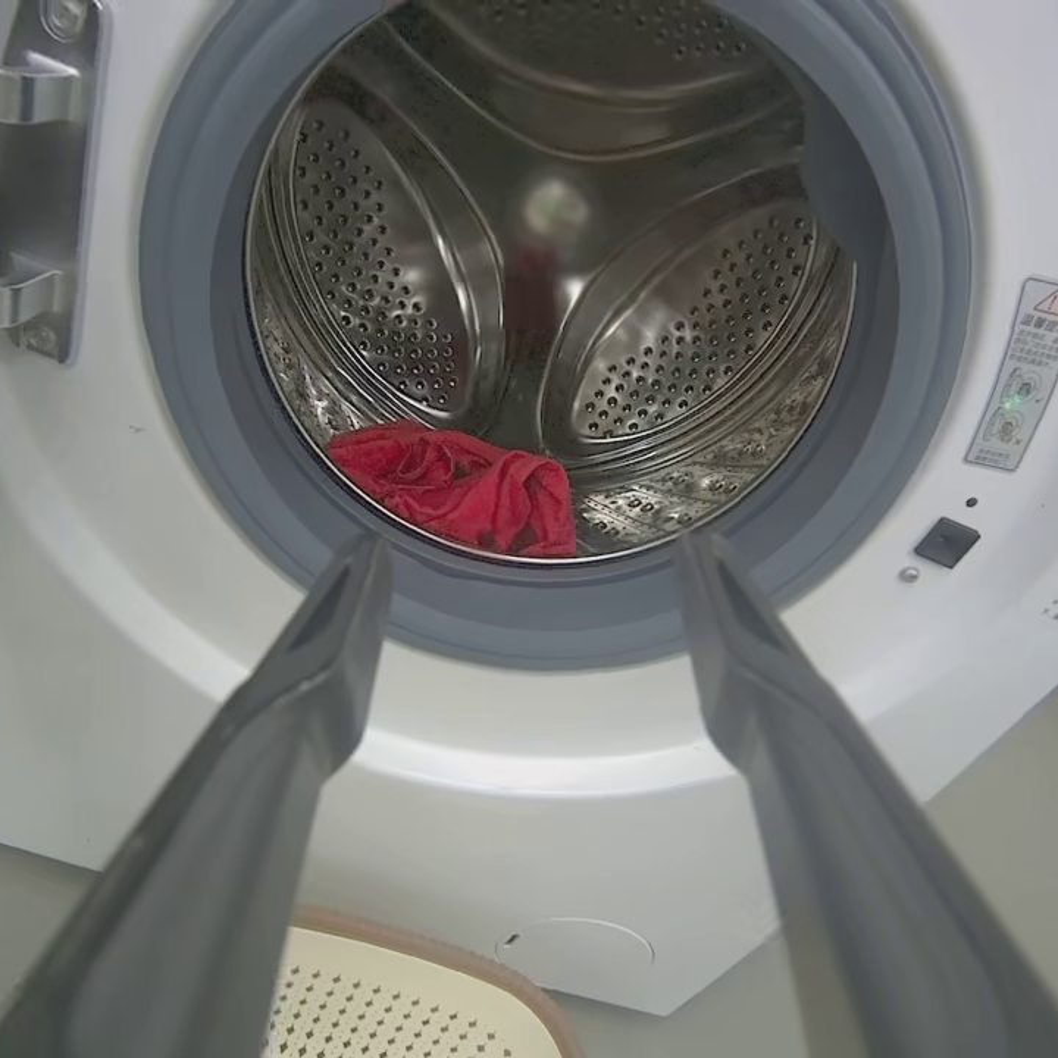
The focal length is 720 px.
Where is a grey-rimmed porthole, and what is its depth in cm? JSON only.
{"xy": [817, 78], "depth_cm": 24.7}
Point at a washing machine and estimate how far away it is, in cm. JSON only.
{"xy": [935, 284], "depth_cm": 28.1}
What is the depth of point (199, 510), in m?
0.354
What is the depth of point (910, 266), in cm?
27.9
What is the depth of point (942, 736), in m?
0.388
